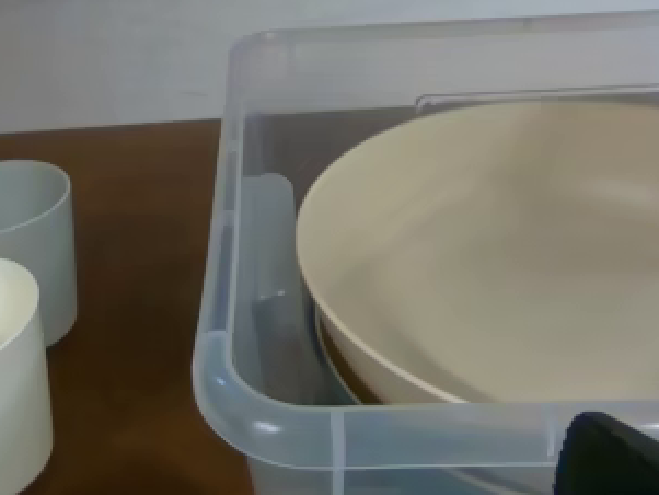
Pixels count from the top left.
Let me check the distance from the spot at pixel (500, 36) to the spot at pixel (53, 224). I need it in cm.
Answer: 23.6 cm
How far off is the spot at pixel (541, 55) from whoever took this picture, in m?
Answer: 0.366 m
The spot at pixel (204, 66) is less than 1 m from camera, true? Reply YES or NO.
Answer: YES
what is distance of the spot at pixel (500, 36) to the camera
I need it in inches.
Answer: 14.0 in
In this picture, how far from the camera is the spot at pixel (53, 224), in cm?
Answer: 33.2 cm
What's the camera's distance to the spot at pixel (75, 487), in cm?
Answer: 29.9 cm
